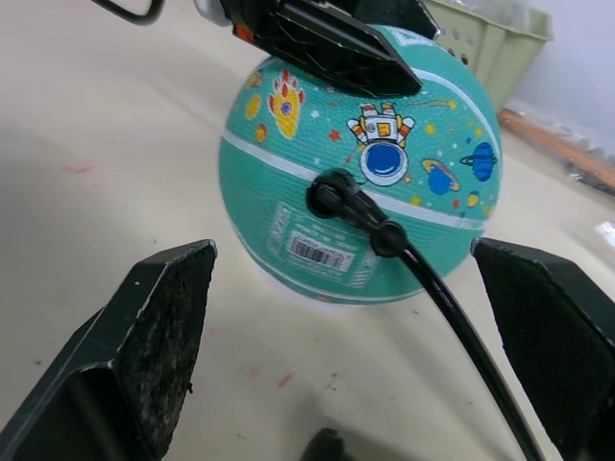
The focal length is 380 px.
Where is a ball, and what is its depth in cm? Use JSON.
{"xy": [424, 153], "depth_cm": 17.2}
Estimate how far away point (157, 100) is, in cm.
38.8
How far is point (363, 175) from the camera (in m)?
0.170
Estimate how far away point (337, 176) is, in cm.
16.1
